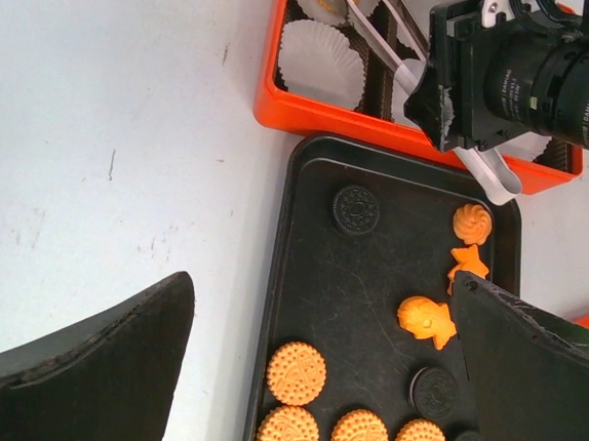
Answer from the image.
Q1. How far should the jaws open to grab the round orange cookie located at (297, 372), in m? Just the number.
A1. 0.048

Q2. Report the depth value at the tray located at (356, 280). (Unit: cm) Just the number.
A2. 39.0

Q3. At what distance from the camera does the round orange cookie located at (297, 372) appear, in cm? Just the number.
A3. 34.6

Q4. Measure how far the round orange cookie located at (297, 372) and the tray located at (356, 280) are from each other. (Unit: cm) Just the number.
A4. 9.5

